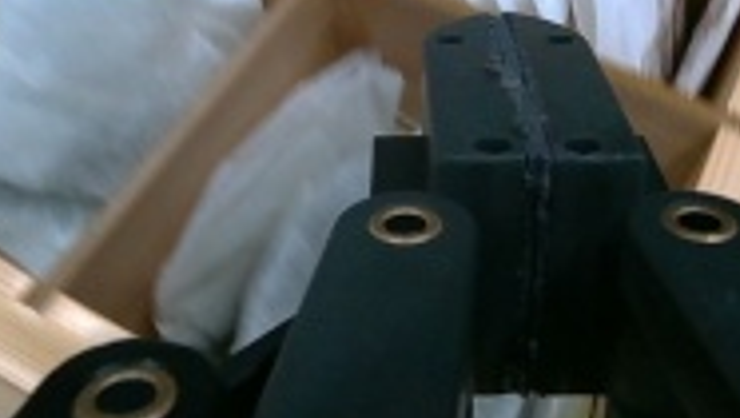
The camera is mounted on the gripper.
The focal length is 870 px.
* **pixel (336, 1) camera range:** 15 cm.
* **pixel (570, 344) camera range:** 8 cm.
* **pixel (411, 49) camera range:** 15 cm.
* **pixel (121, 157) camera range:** 15 cm.
